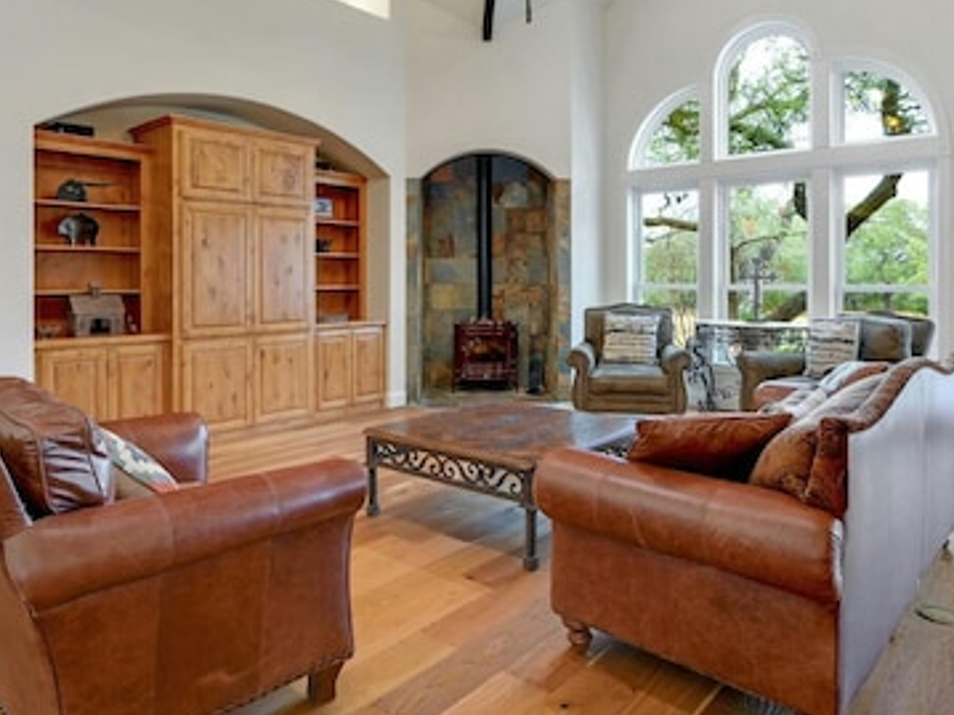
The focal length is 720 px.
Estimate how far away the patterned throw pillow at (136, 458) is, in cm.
195.8
